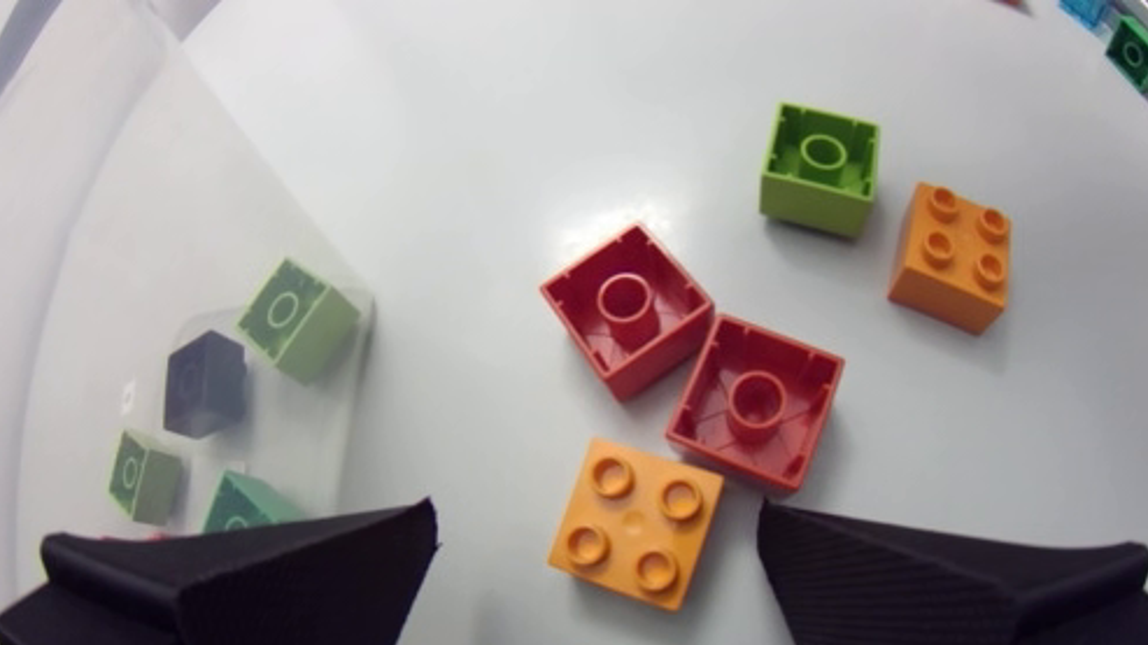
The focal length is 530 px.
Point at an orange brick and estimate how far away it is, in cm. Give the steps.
Pixel: (634, 525)
Edge pixels: (612, 591), (658, 456)
Apparent size = sqrt((658 - 612)**2 + (591 - 456)**2) = 143 px
Real size ~ 3.1 cm
Depth = focal length * real size / apparent size = 530 * 3.1 / 143 = 11.5 cm
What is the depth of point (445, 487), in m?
0.144
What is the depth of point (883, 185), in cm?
14.3
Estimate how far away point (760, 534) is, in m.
0.113
